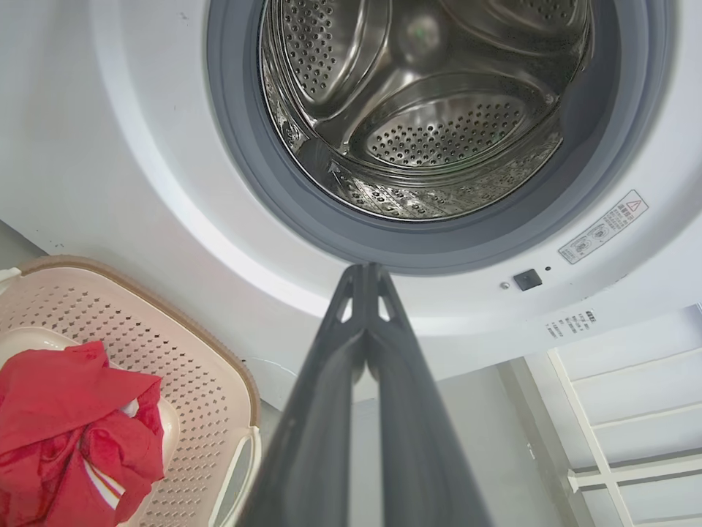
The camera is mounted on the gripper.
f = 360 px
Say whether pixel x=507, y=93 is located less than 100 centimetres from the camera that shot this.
yes
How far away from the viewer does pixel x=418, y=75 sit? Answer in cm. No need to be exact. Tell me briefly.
In this image, the depth of pixel x=418, y=75 is roughly 61 centimetres.
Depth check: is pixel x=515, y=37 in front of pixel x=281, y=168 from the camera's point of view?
no
